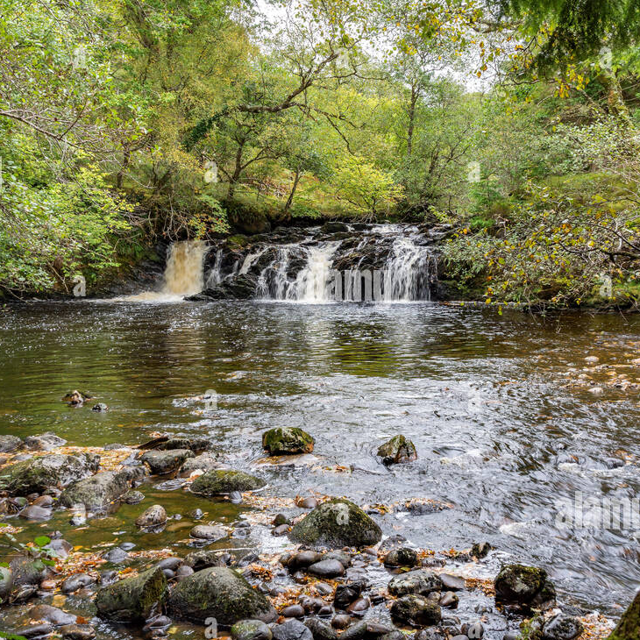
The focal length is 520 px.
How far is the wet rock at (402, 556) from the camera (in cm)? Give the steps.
Opposite edges: (383, 558), (418, 558)
Physical size ≈ 31.5 cm
Apparent size = 418 - 383 = 35 px
Depth = focal length · physical size / apparent size = 520 · 31.5 / 35 = 468.0 cm
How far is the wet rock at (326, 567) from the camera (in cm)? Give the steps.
Opposite edges: (306, 568), (345, 568)
Physical size ≈ 33.2 cm
Apparent size = 345 - 306 = 39 px
Depth = focal length · physical size / apparent size = 520 · 33.2 / 39 = 442.7 cm
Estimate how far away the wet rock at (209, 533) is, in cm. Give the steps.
Opposite edges: (189, 532), (229, 533)
Physical size ≈ 39.1 cm
Apparent size = √((229 - 189)² + (533 - 532)²) = 40 px
Depth = focal length · physical size / apparent size = 520 · 39.1 / 40 = 508.3 cm
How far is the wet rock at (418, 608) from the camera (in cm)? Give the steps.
Opposite edges: (390, 611), (441, 611)
Physical size ≈ 38.2 cm
Apparent size = 441 - 390 = 51 px
Depth = focal length · physical size / apparent size = 520 · 38.2 / 51 = 389.5 cm
